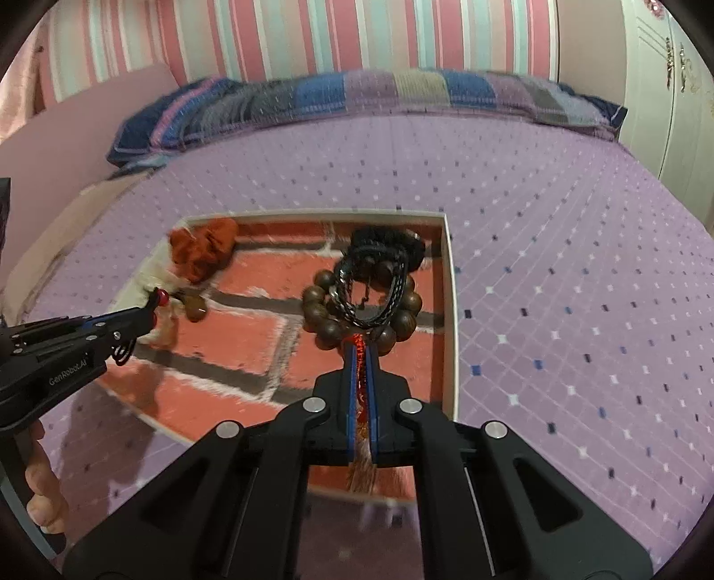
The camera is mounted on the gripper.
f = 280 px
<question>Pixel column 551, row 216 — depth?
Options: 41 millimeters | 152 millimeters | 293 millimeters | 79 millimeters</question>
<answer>293 millimeters</answer>
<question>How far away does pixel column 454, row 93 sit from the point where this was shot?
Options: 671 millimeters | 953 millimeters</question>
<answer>671 millimeters</answer>
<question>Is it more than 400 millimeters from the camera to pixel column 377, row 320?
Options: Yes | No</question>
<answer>No</answer>
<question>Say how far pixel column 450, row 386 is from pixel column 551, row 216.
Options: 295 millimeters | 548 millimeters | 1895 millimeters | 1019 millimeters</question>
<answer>295 millimeters</answer>
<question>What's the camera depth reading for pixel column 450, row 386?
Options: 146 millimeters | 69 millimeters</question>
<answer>146 millimeters</answer>
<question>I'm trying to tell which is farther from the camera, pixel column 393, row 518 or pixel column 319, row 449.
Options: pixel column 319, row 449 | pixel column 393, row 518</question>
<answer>pixel column 393, row 518</answer>
